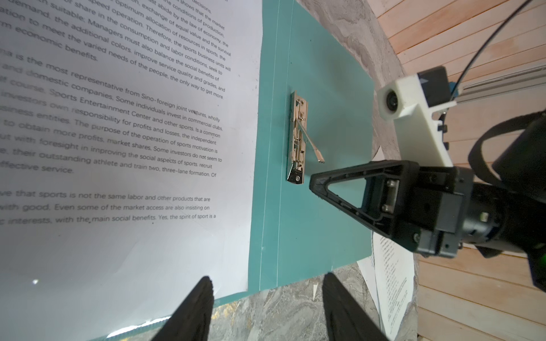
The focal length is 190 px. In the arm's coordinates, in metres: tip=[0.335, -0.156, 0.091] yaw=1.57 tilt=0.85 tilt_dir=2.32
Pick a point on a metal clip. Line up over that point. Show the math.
Metal clip: pixel (300, 105)
Going straight down, the gripper lands at: (203, 248)
Error right in the image ≈ 0.110 m
Error up in the image ≈ 0.137 m
Image right, in the arm's axes = (cos(yaw), sin(yaw)) = (cos(1.57), sin(1.57)) = (0.001, 1.000)
Image up, in the arm's axes = (-sin(yaw), cos(yaw)) = (-1.000, 0.001)
Move = error right × image right + error up × image up = 0.110 × (0.001, 1.000) + 0.137 × (-1.000, 0.001) = (-0.137, 0.110) m
New position = tip + move = (0.335, -0.156) + (-0.137, 0.110) = (0.198, -0.046) m
Length of the move = √((-0.137)² + 0.110²) = 0.176 m
Lined up to begin with (within 0.02 m)? 0.176 ≥ 0.02, so no
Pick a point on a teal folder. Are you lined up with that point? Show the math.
Teal folder: pixel (308, 239)
Going straight down, the gripper lands at: (203, 248)
Error right in the image ≈ 0.130 m
Error up in the image ≈ -0.013 m, after correcting for the viewing angle (in raw pixels, the point is above the landing spot)
Image right, in the arm's axes = (cos(yaw), sin(yaw)) = (cos(1.57), sin(1.57)) = (0.001, 1.000)
Image up, in the arm's axes = (-sin(yaw), cos(yaw)) = (-1.000, 0.001)
Move = error right × image right + error up × image up = 0.130 × (0.001, 1.000) + (-0.013) × (-1.000, 0.001) = (0.013, 0.130) m
New position = tip + move = (0.335, -0.156) + (0.013, 0.130) = (0.348, -0.026) m
Length of the move = √(0.013² + 0.130²) = 0.131 m
Lined up (within 0.02 m)? 0.131 ≥ 0.02, so no
